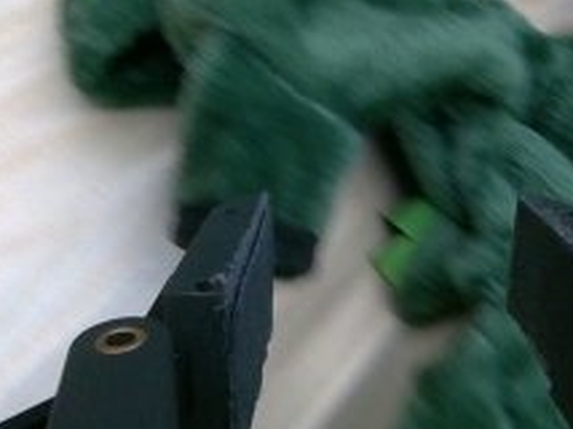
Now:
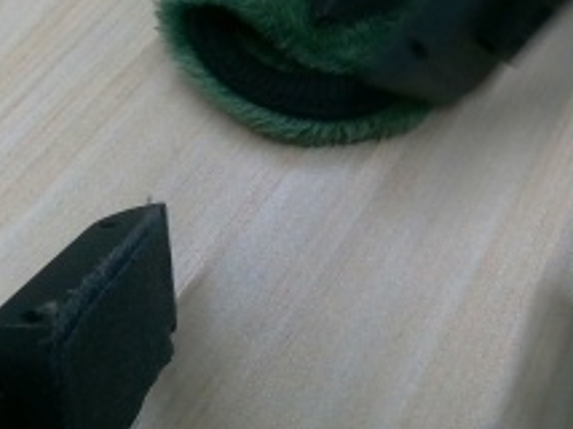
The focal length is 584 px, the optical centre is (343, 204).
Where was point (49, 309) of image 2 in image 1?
on the gripper
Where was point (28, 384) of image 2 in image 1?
on the gripper
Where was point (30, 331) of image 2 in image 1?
on the gripper
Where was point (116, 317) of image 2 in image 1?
on the gripper
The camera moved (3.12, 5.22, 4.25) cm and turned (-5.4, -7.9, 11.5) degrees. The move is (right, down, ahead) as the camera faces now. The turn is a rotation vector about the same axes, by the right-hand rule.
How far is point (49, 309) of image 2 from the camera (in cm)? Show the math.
Same point in image 1: it moves with the camera, so can't triangulate
Estimated depth ≈ 6.1 cm
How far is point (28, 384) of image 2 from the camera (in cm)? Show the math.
Same point in image 1: it moves with the camera, so can't triangulate
Estimated depth ≈ 5.9 cm
